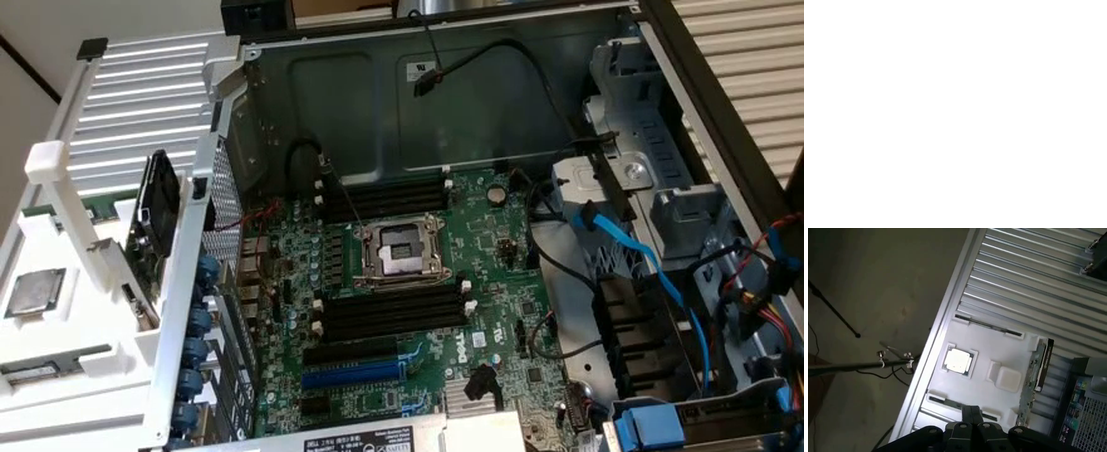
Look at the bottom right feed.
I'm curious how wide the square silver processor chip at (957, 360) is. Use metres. 0.051
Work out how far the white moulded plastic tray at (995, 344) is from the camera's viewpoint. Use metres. 0.376
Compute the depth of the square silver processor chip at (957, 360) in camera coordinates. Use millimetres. 364
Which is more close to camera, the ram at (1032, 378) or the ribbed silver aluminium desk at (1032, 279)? ram
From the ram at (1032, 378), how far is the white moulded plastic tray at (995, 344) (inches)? 3.9
